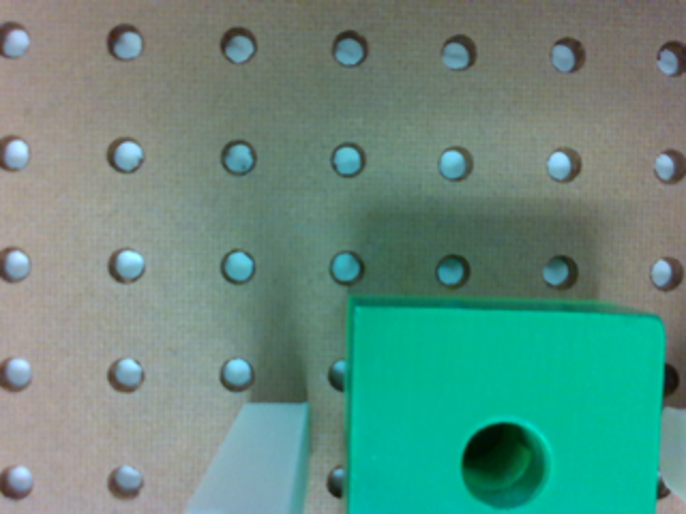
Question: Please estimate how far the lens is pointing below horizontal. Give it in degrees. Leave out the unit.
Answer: 86

